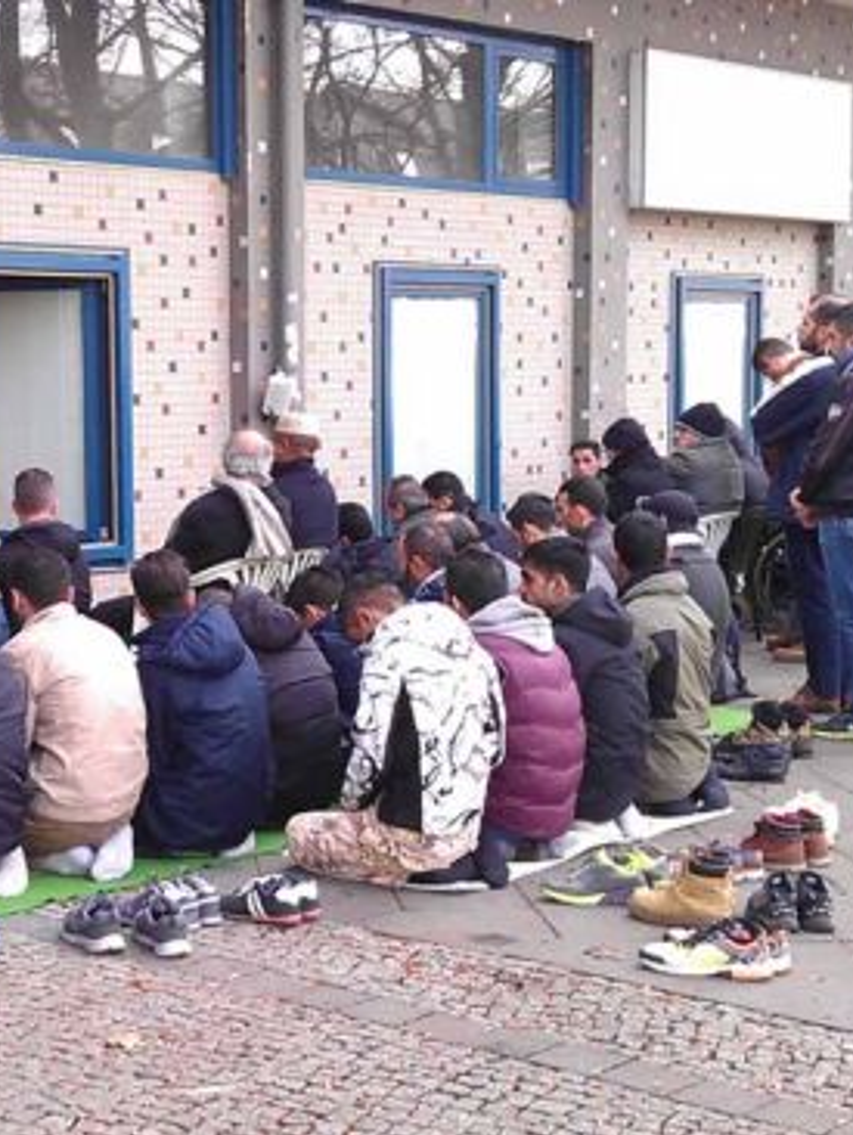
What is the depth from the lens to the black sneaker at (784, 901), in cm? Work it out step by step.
Opposite edges: (750, 901), (828, 901)
True size across the view ≈ 22.4 cm
Size in pixels = 828 - 750 = 78 px
Focal length ≈ 2220 px
Depth = focal length × true size / size in pixels = 2220 × 22.4 / 78 = 637.5 cm
